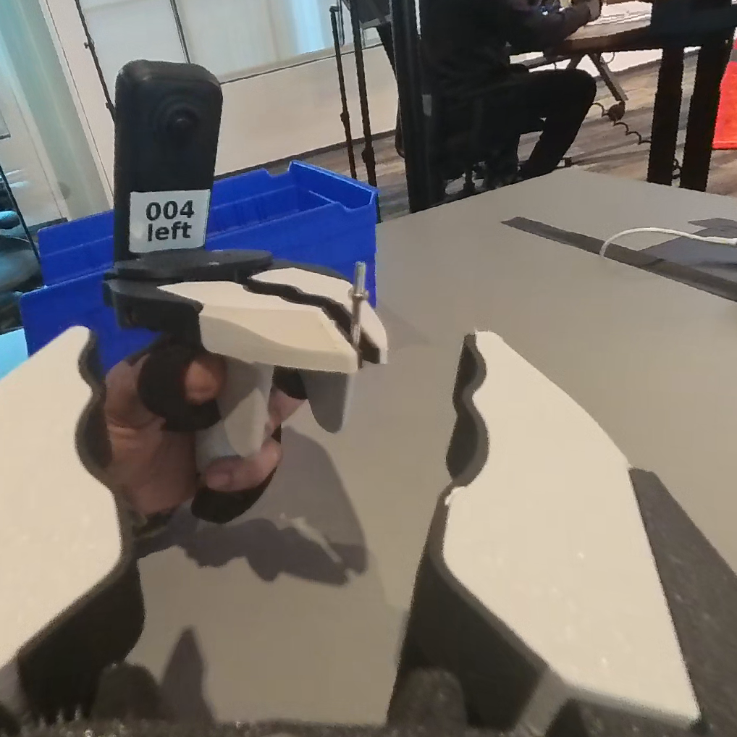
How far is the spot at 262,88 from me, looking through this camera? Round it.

481 centimeters

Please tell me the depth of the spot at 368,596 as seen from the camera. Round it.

26 centimeters

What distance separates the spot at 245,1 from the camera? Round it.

459 centimeters

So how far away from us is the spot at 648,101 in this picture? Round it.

484 centimeters

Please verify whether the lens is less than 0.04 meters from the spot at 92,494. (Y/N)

N

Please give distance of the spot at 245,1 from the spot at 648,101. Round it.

323 centimeters

